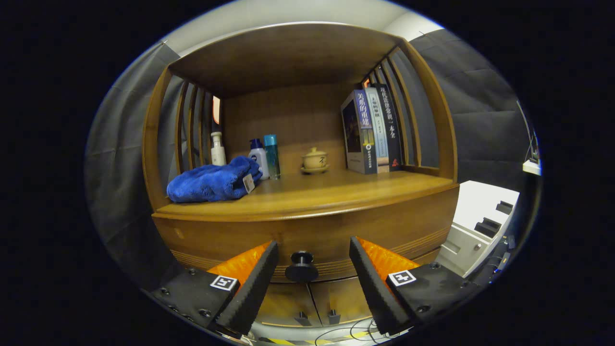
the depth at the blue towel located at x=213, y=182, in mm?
225 millimeters.
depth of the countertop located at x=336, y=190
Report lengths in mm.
256 millimeters.
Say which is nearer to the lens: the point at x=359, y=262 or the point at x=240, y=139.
The point at x=359, y=262.
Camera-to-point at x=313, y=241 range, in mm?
196 millimeters.
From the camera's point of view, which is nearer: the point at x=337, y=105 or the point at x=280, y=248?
The point at x=280, y=248.
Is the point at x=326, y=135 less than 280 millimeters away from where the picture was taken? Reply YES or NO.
NO.
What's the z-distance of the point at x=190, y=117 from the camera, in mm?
294 millimeters.
